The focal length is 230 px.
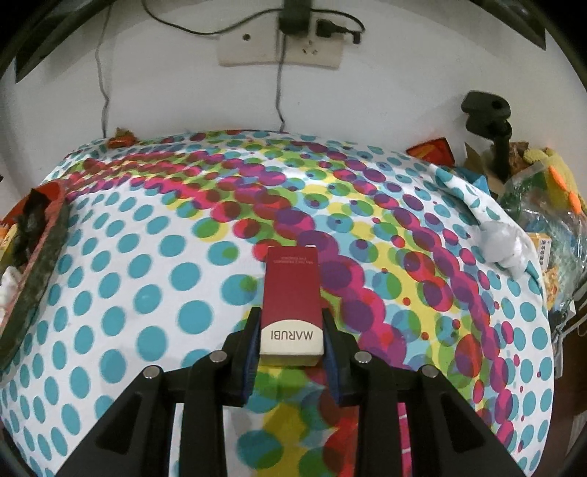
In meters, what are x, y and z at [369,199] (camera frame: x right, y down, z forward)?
(0.083, -0.055, 0.217)

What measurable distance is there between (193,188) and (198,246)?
0.279 feet

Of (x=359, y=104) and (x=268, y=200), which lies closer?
(x=268, y=200)

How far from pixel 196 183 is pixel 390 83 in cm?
29.6

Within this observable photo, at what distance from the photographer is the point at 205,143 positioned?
0.29m

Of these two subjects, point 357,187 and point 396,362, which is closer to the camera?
point 396,362

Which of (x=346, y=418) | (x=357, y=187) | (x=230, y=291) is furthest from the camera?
(x=357, y=187)

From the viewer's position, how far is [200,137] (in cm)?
30.3

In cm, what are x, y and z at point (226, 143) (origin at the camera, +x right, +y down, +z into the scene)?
(-9.1, -15.9, 28.9)

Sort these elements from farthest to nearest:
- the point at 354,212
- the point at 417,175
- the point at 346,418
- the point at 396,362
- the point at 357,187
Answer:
1. the point at 417,175
2. the point at 357,187
3. the point at 354,212
4. the point at 396,362
5. the point at 346,418

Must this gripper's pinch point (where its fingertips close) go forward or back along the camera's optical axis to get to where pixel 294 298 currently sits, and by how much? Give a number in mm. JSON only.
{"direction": "back", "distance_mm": 25}

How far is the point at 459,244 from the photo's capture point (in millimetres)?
186

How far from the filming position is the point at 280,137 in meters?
0.30

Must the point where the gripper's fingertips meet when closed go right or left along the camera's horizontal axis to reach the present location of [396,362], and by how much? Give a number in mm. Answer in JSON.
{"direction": "right", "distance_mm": 65}

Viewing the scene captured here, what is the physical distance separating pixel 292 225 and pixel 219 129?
25.3 cm

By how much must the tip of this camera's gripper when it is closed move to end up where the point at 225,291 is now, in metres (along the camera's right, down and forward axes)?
(-0.044, -0.011, 0.016)

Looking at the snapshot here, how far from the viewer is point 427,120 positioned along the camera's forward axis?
10.12 inches

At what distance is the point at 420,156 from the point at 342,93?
16.3 cm

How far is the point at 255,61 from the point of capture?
226 millimetres

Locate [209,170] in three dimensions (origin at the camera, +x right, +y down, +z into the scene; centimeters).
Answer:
(-9.4, -9.7, 24.1)

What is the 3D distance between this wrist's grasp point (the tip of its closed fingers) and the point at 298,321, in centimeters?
3.4

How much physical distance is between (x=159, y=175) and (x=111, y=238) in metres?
0.10

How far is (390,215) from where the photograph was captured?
0.20 meters

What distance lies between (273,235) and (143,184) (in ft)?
0.60

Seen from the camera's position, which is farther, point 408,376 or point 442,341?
point 442,341

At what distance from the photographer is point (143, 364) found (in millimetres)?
107

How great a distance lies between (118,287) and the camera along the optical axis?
13.9cm
